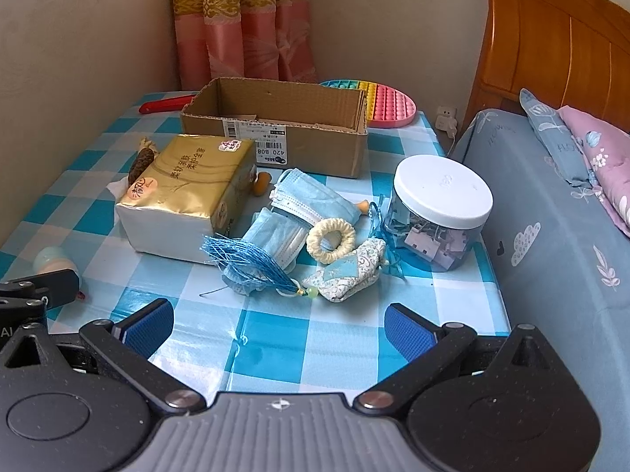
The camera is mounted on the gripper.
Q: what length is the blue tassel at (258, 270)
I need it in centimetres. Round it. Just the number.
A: 9
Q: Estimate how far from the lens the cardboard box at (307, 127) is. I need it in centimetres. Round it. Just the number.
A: 36
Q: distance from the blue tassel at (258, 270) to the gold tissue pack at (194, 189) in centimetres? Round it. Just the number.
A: 9
